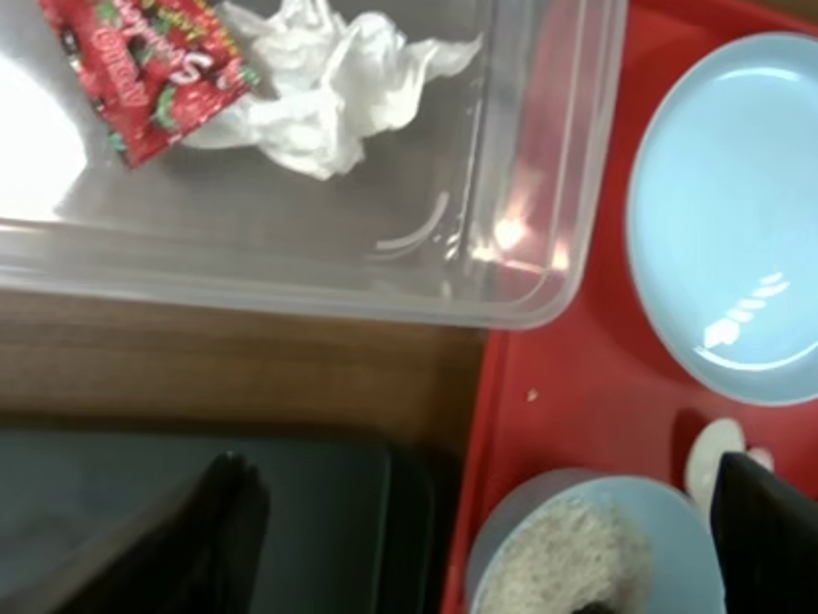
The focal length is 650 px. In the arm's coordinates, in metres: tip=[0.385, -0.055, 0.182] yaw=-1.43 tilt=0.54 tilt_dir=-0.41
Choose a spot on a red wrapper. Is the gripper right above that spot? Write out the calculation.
Red wrapper: at (151, 48)
Where the gripper would land: (355, 333)
Gap right in the picture ≈ -0.074 m
Gap up in the picture ≈ 0.105 m
Picture right, in the arm's axes = (cos(yaw), sin(yaw)) = (cos(-1.43), sin(-1.43)) = (0.140, -0.990)
Picture up, in the arm's axes = (-sin(yaw), cos(yaw)) = (0.990, 0.140)
Move = gap right × picture right + gap up × picture up = -0.074 × (0.140, -0.990) + 0.105 × (0.990, 0.140) = (0.094, 0.088) m
Goal = tip + move = (0.385, -0.055) + (0.094, 0.088) = (0.479, 0.033) m
Length of the move = √(0.094² + 0.088²) = 0.129 m
Lined up (within 0.02 m)? 0.129 ≥ 0.02, so no
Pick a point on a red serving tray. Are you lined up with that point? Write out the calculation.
Red serving tray: at (592, 404)
Where the gripper would land: (355, 333)
Gap right in the picture ≈ 0.113 m
Gap up in the picture ≈ -0.036 m
Picture right, in the arm's axes = (cos(yaw), sin(yaw)) = (cos(-1.43), sin(-1.43)) = (0.140, -0.990)
Picture up, in the arm's axes = (-sin(yaw), cos(yaw)) = (0.990, 0.140)
Move = gap right × picture right + gap up × picture up = 0.113 × (0.140, -0.990) + (-0.036) × (0.990, 0.140) = (-0.020, -0.117) m
Goal = tip + move = (0.385, -0.055) + (-0.020, -0.117) = (0.365, -0.172) m
Length of the move = √((-0.020)² + (-0.117)²) = 0.119 m
Lined up (within 0.02 m)? 0.119 ≥ 0.02, so no
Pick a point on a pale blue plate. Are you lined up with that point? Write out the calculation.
Pale blue plate: at (777, 183)
Where the gripper would land: (355, 333)
Gap right in the picture ≈ 0.218 m
Gap up in the picture ≈ 0.074 m
Picture right, in the arm's axes = (cos(yaw), sin(yaw)) = (cos(-1.43), sin(-1.43)) = (0.140, -0.990)
Picture up, in the arm's axes = (-sin(yaw), cos(yaw)) = (0.990, 0.140)
Move = gap right × picture right + gap up × picture up = 0.218 × (0.140, -0.990) + 0.074 × (0.990, 0.140) = (0.104, -0.205) m
Goal = tip + move = (0.385, -0.055) + (0.104, -0.205) = (0.489, -0.260) m
Length of the move = √(0.104² + (-0.205)²) = 0.230 m
Lined up (within 0.02 m)? 0.230 ≥ 0.02, so no
